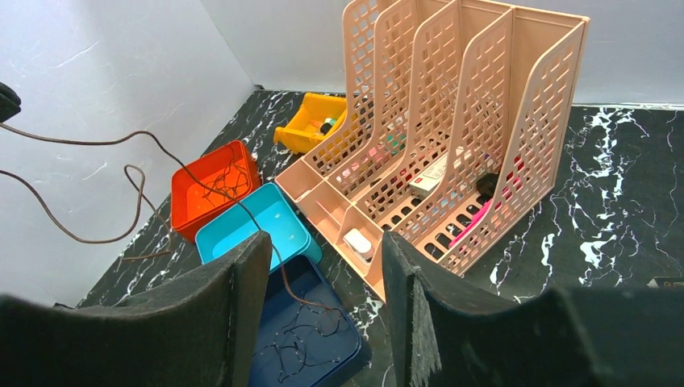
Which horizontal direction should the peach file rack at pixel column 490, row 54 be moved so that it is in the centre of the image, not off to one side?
Left.
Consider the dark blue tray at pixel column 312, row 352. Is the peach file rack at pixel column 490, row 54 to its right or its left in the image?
Right.
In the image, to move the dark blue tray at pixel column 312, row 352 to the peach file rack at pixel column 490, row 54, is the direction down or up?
Up.
